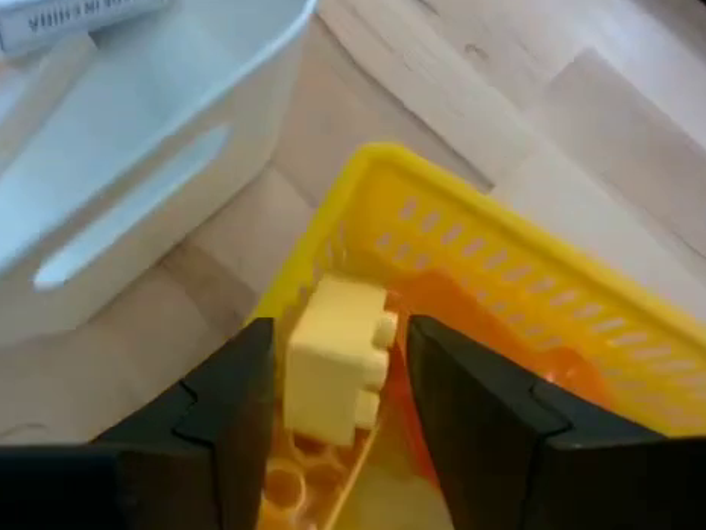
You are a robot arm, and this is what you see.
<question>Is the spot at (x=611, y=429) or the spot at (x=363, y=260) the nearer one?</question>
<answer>the spot at (x=611, y=429)</answer>
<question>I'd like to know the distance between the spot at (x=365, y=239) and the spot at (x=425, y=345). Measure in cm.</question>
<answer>~6.0 cm</answer>
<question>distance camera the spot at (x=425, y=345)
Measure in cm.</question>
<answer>~9.5 cm</answer>
